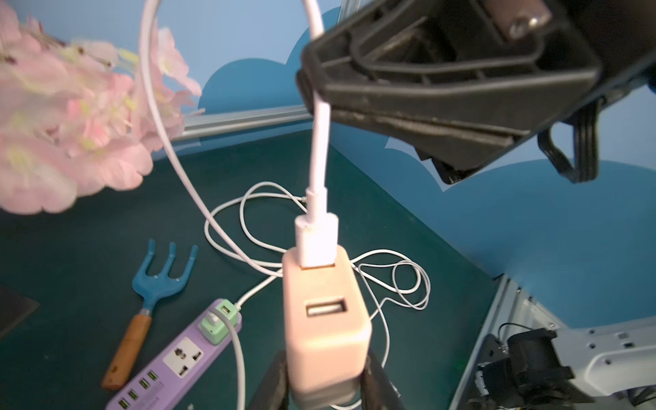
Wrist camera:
**What is the depth value of the green adapter seen at (x=213, y=332)?**
28.3 cm

**Estimate the camera's range to the purple power strip seen at (x=170, y=358).**
27.7 cm

**Is the pink charger block seen at (x=324, y=320) more in the foreground than the blue hand rake seen at (x=155, y=283)?**
yep

**What depth does the camera see the spot at pixel (x=84, y=241) at?**
35.5 cm

**Determine the additional camera distance of the spot at pixel (x=269, y=79) over the spot at pixel (x=313, y=387).**
50.2 cm

**Tell me how far into the scene the spot at pixel (x=206, y=327) sits, measured from the camera.**
28.9 cm

